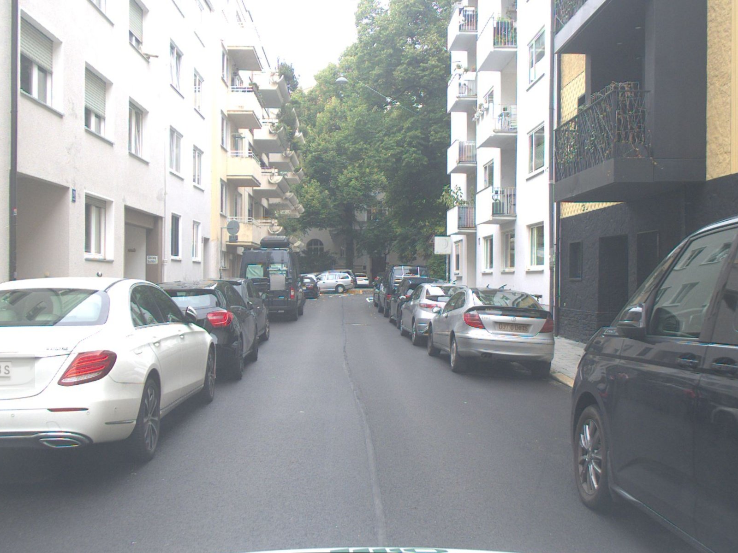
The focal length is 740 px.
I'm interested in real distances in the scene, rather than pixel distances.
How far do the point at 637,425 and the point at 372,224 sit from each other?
6723 cm

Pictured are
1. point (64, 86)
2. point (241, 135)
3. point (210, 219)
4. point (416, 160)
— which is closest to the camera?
point (64, 86)

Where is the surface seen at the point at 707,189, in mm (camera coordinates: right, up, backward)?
(5392, 1322, -12013)

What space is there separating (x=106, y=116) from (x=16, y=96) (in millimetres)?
5643

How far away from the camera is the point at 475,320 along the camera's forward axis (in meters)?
12.5

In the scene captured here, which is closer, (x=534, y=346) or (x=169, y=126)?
(x=534, y=346)

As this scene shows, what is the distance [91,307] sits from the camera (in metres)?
5.98

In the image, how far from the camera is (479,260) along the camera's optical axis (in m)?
30.8

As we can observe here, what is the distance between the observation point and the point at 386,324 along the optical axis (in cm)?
2419

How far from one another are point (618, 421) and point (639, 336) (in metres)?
0.58

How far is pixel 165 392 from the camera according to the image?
257 inches

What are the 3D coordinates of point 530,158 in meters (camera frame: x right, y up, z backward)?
(4.98, 3.48, -23.18)

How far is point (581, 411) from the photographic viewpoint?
5.55 metres

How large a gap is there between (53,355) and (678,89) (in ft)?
34.2

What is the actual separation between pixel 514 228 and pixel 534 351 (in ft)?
42.7

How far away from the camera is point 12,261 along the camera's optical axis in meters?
15.5

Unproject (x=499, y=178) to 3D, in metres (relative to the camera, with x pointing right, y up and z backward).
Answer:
(4.74, 3.39, -27.09)

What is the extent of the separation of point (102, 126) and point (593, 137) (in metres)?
11.9

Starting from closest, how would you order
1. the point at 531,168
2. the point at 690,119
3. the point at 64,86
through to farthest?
1. the point at 690,119
2. the point at 64,86
3. the point at 531,168

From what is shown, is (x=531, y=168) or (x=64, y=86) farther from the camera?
(x=531, y=168)

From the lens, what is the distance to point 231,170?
3384 cm

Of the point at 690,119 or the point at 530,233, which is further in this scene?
the point at 530,233

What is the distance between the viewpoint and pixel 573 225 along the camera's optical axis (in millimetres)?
18805
